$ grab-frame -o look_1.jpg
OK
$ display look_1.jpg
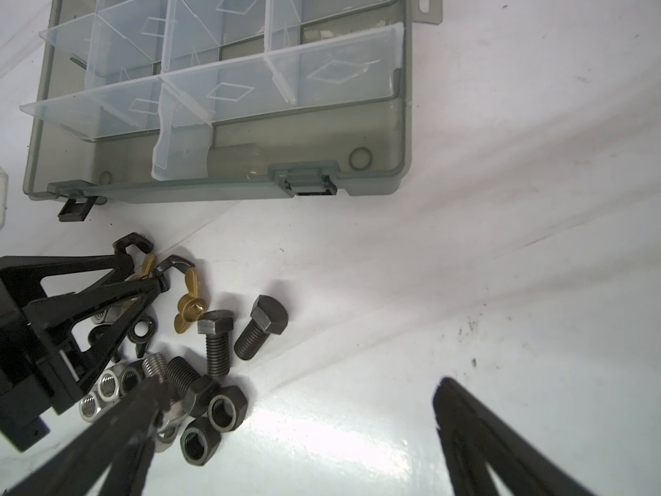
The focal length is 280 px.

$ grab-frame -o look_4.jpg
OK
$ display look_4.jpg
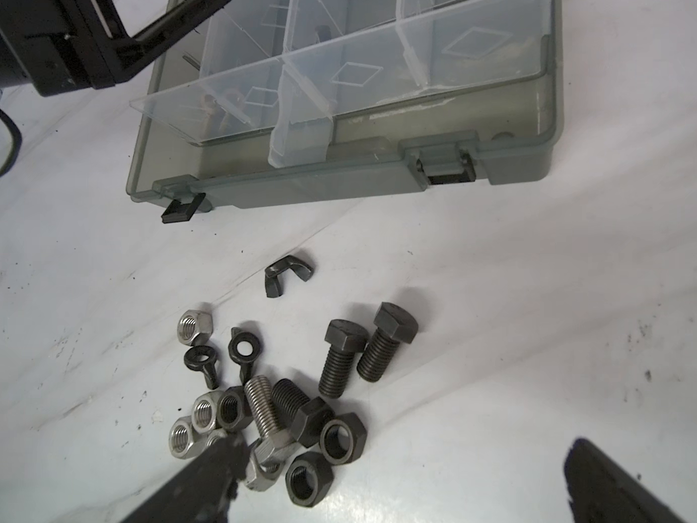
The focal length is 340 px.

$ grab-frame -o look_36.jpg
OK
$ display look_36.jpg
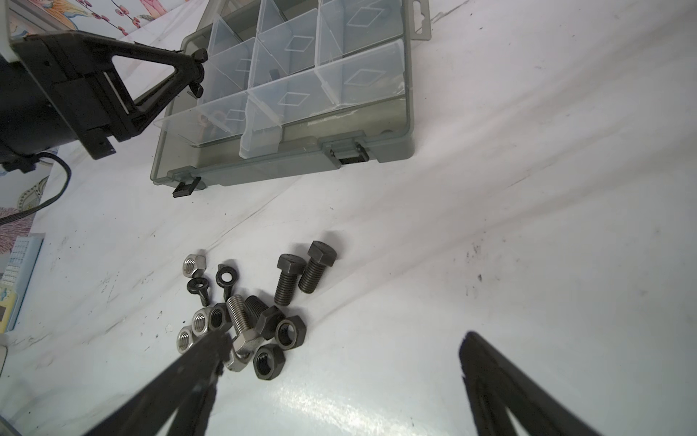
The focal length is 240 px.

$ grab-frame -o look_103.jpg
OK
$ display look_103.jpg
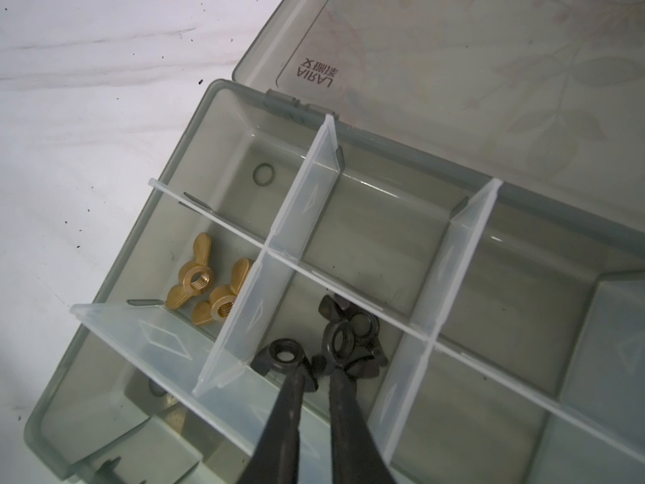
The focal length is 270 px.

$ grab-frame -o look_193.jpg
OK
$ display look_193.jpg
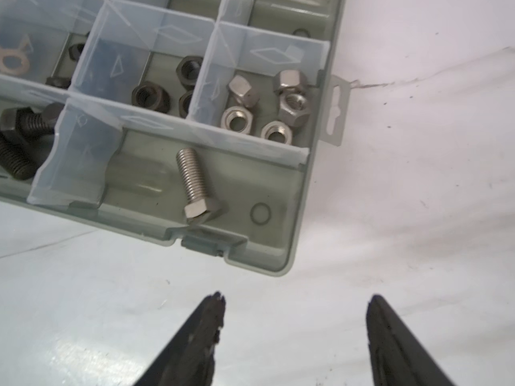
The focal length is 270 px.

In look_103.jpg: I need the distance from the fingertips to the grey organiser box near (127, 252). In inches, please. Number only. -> 4.5
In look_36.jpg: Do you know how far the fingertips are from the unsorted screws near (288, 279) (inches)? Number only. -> 5.1
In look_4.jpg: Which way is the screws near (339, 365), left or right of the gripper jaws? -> left
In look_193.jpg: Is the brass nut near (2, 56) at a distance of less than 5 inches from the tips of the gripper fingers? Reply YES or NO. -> NO
